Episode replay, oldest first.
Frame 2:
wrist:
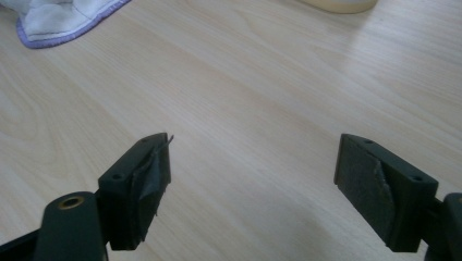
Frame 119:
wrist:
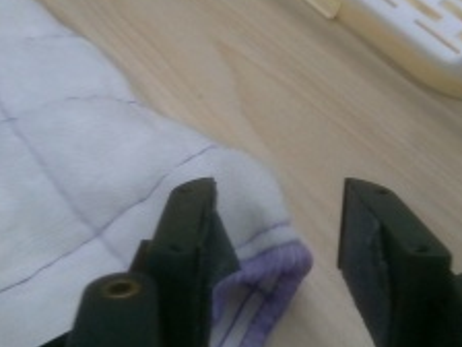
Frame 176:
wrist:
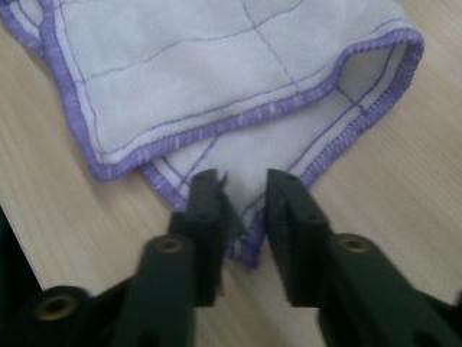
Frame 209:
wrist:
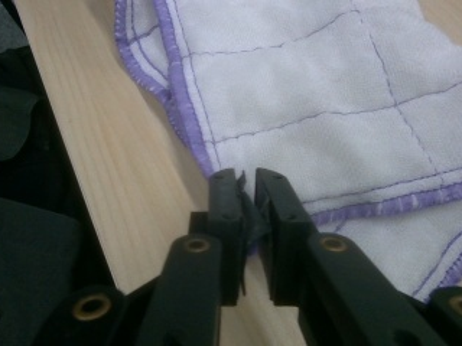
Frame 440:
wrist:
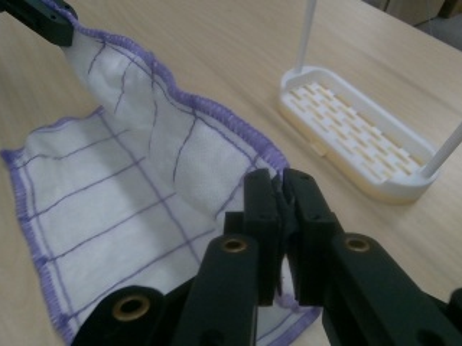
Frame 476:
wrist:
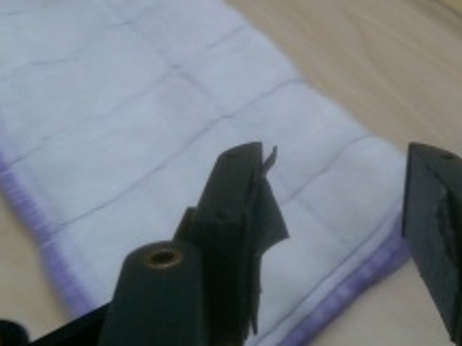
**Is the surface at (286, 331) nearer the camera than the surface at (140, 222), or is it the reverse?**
the surface at (286, 331)

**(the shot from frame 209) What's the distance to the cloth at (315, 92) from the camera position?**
147 mm

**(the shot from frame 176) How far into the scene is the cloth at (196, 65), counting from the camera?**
132 mm

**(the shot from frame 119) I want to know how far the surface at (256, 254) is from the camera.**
93 mm

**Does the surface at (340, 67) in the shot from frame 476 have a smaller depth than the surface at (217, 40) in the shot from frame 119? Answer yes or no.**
no

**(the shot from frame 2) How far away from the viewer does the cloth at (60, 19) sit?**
236 mm

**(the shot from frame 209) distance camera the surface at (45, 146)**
217 mm

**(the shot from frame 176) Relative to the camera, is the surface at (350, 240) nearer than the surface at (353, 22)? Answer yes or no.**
yes

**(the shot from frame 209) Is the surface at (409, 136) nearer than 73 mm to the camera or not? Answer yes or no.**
no

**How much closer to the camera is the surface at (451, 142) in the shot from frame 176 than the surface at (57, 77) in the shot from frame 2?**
58 mm

